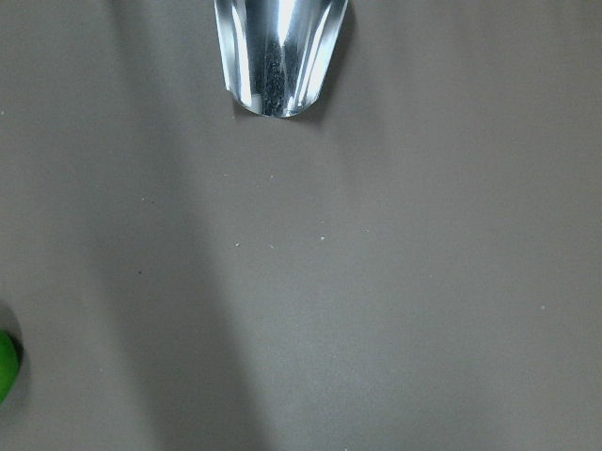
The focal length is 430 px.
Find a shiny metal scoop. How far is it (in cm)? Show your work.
Position in the image: (279, 56)
Edges: (221, 59), (331, 59)
Size in pixels = 331 - 221 = 110 px
Real size ≈ 7.9 cm
Depth = focal length * real size / size in pixels = 430 * 7.9 / 110 = 30.9 cm
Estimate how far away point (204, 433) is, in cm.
35.4
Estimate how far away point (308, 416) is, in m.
0.356
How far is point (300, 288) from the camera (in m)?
0.346
